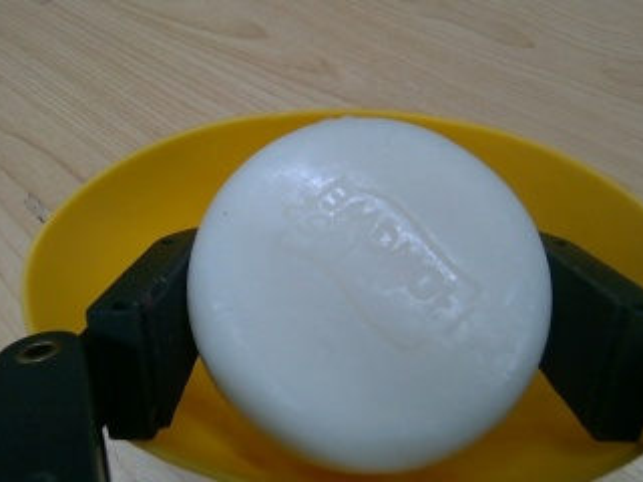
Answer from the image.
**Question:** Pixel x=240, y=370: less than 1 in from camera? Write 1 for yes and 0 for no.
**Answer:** 0

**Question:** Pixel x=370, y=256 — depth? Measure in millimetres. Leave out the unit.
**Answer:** 69

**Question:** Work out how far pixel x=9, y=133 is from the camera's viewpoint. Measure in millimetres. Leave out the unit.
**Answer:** 172

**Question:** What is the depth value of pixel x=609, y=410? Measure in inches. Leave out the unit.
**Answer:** 2.7

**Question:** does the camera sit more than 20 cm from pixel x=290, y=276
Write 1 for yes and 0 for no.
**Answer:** 0

